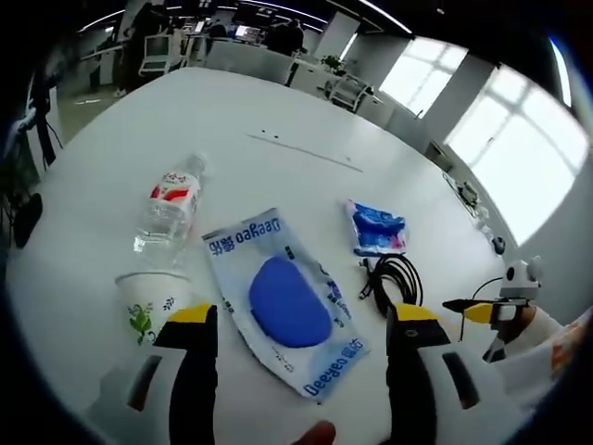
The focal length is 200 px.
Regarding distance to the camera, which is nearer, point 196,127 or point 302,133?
point 196,127

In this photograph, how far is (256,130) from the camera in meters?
0.40

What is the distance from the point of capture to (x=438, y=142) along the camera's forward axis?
7.022 feet

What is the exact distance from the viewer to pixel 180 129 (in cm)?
30.9

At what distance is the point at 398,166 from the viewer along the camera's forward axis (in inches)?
26.09

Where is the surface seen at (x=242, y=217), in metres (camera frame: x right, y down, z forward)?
(-0.079, -0.005, 0.251)

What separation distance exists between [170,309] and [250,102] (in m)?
0.58

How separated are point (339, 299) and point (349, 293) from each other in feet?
0.09

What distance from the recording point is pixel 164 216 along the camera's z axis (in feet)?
0.50

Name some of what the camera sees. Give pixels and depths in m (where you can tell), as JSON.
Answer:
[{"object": "thin white strip", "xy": [306, 151], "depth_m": 0.424}, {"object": "white table", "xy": [232, 111], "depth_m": 0.423}, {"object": "paper cup", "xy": [148, 304], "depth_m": 0.098}, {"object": "coiled black cable", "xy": [394, 280]}, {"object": "clear water bottle", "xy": [170, 205]}, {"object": "flat pack", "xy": [243, 250], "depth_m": 0.212}]

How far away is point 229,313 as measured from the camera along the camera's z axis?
0.561 feet

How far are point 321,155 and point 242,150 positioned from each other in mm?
189

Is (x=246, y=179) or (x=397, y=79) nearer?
(x=246, y=179)

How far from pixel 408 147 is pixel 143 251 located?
1.27 metres

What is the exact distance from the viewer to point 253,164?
12.84 inches

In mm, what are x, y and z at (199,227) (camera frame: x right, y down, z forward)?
(-125, 8, 216)

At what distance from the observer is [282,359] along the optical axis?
0.513ft

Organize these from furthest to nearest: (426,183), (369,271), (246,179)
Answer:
(426,183) > (246,179) > (369,271)
